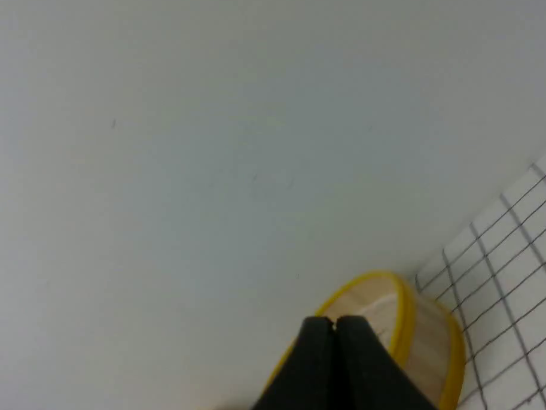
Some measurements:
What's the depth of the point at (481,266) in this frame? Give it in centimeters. 56.0 centimeters
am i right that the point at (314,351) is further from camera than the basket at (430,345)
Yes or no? No
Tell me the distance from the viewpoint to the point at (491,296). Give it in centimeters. 50.9 centimeters
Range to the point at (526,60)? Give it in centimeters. 54.5 centimeters
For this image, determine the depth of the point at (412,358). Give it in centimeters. 43.5 centimeters
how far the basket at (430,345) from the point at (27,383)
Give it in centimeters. 67.3 centimeters
